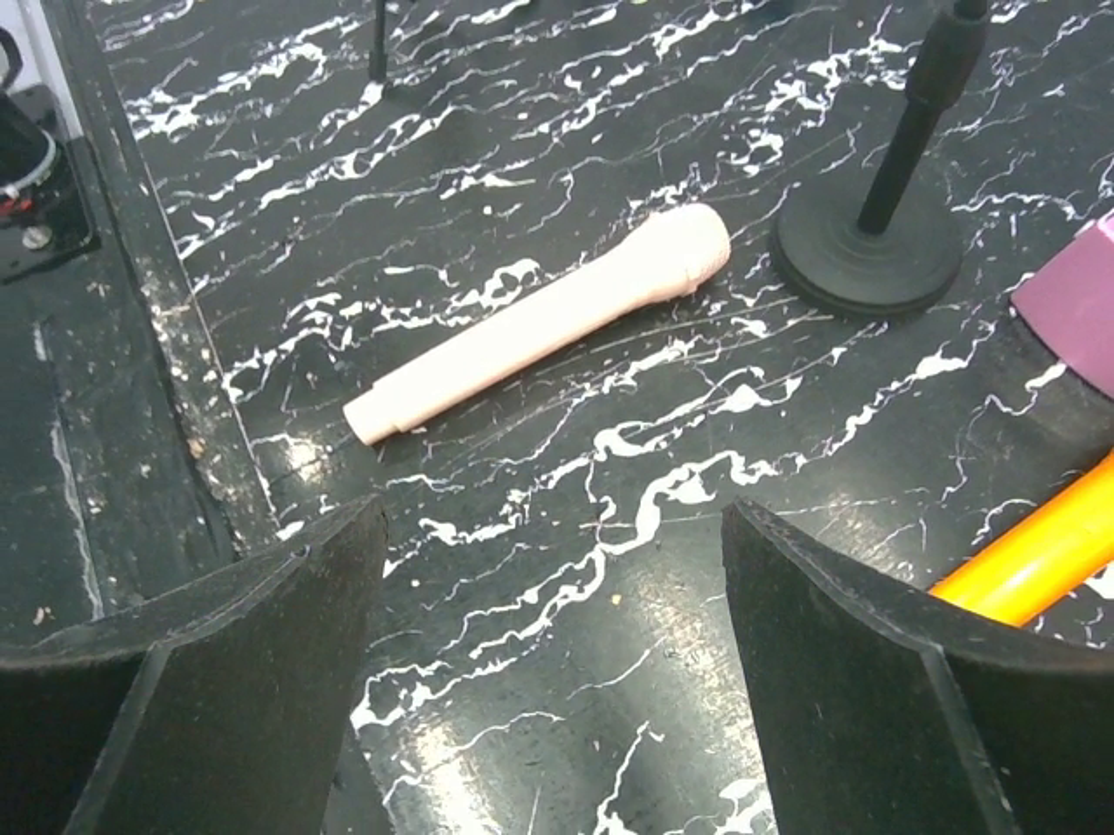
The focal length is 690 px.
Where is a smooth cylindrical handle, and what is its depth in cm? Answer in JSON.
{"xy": [683, 244], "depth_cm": 37.5}
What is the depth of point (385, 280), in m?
0.43
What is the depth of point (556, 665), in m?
0.32
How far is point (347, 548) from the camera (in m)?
0.12
